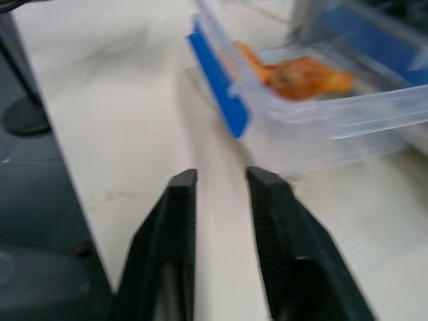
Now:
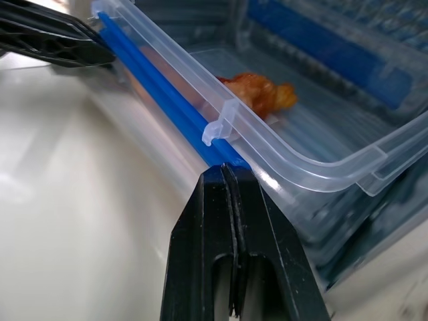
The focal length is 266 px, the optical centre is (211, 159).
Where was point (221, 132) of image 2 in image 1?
moved
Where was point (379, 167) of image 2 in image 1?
on the gripper
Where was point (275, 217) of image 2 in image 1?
on the gripper
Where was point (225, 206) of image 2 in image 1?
on the gripper
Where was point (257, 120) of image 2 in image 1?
moved
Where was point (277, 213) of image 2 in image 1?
on the gripper
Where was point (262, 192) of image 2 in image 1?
on the gripper
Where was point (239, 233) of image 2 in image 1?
on the gripper
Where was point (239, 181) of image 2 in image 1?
on the gripper
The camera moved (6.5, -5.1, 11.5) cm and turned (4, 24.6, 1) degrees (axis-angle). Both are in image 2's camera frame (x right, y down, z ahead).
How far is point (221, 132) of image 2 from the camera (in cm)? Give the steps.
In image 1: it moved, so can't triangulate
Depth ≈ 10.7 cm
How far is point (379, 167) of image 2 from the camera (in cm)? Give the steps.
In image 1: it moves with the camera, so can't triangulate
Depth ≈ 9.7 cm
